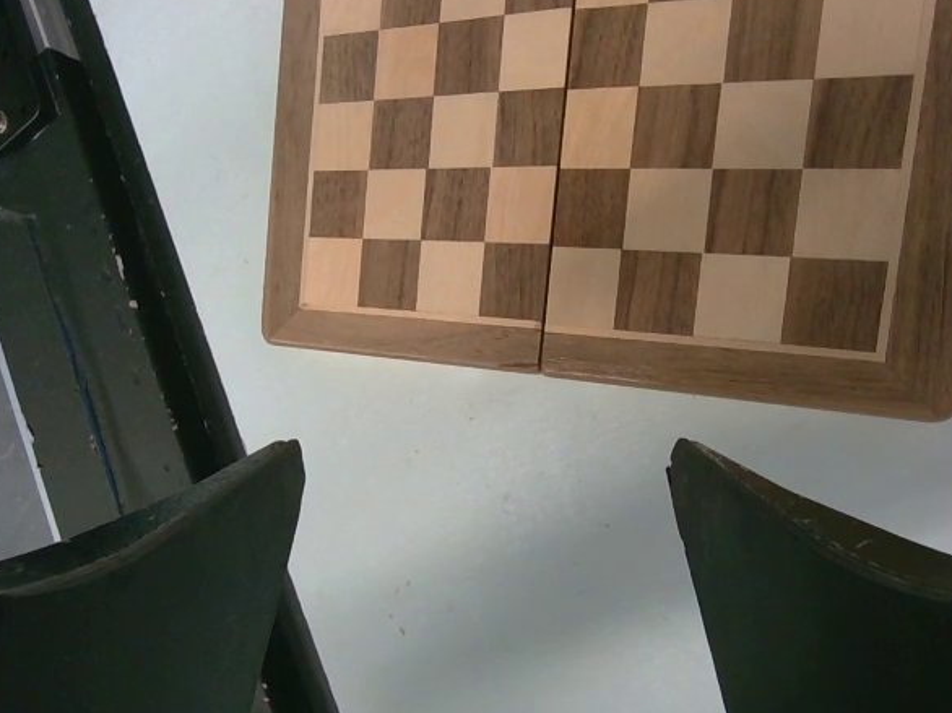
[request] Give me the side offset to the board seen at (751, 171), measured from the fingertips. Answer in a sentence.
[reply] Compared with the fingertips, the board seen at (751, 171) sits off to the side by 9.3 cm to the right.
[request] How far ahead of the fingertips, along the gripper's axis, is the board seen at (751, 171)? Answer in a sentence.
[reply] The along-axis distance from the fingertips to the board seen at (751, 171) works out to 11.7 cm.
